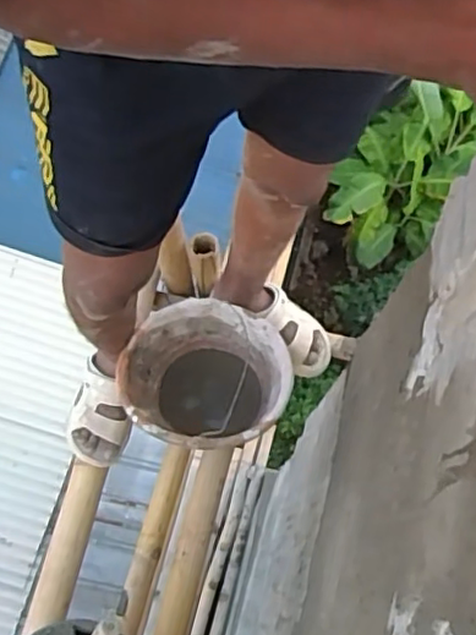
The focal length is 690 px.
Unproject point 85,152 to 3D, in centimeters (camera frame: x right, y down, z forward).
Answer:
(-13.9, -14.9, 64.4)

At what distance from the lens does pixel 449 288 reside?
752 millimetres

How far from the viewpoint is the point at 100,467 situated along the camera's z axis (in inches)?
49.42

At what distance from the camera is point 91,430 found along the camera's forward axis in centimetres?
123.3

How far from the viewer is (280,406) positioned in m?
1.133

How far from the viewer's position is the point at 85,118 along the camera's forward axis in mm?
616

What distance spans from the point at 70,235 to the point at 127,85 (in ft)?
0.704

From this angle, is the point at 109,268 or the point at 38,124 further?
the point at 109,268

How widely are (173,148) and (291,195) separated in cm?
29.7

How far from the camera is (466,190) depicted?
2.429 ft

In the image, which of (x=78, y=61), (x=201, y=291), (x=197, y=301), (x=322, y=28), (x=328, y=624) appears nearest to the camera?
(x=322, y=28)

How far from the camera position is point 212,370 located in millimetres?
1258

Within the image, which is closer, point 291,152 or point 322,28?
point 322,28

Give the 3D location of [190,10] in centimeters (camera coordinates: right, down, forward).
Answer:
(-2.3, -14.5, 34.0)

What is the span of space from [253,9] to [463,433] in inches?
15.71

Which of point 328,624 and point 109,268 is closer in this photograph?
point 109,268

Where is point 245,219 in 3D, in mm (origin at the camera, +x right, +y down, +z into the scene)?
(11, -147, 1064)

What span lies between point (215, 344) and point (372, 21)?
982 millimetres

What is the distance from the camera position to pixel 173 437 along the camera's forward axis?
43.23 inches

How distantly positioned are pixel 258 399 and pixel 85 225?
64.6 centimetres

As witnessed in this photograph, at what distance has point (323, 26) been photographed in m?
0.325

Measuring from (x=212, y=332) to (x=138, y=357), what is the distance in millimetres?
140

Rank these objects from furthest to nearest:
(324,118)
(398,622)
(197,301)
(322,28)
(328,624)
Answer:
(197,301) → (328,624) → (324,118) → (398,622) → (322,28)
